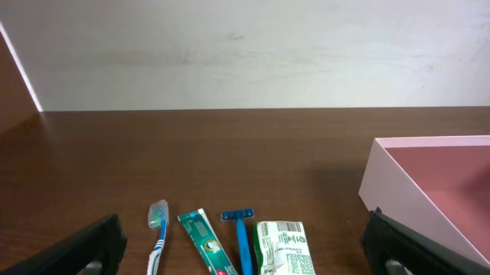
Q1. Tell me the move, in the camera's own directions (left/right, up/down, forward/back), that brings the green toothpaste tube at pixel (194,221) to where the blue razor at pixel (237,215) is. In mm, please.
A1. 52mm right; 5mm up; 7mm forward.

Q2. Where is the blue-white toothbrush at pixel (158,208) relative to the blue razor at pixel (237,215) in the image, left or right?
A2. Left.

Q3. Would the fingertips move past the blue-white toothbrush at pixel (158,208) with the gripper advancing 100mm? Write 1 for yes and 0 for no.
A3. 0

